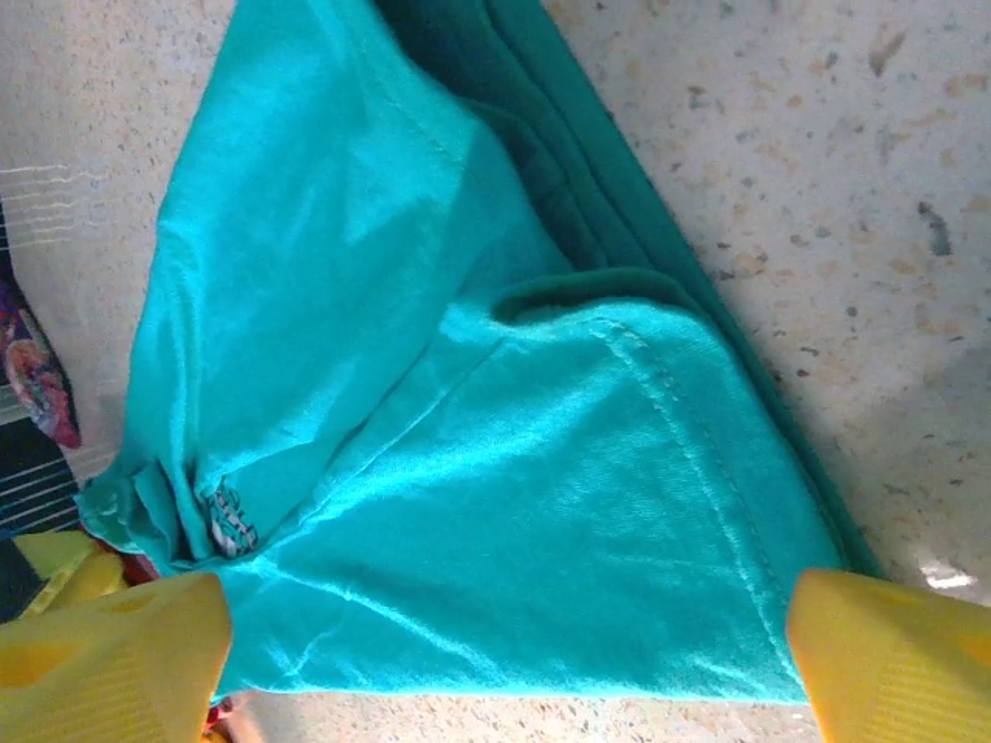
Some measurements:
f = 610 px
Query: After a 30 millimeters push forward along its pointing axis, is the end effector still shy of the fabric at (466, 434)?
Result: yes
